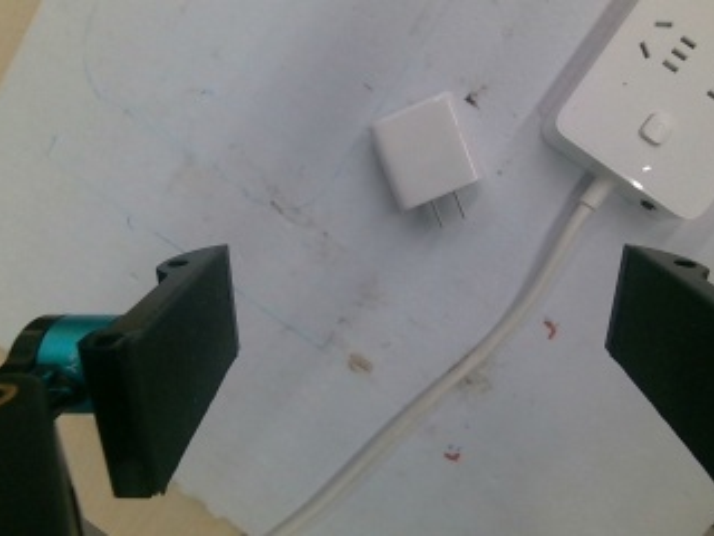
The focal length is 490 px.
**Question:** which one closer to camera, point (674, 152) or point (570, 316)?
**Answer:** point (674, 152)

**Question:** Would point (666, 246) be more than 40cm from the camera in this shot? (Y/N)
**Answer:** N

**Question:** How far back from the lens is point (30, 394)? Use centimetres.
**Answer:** 6.6cm

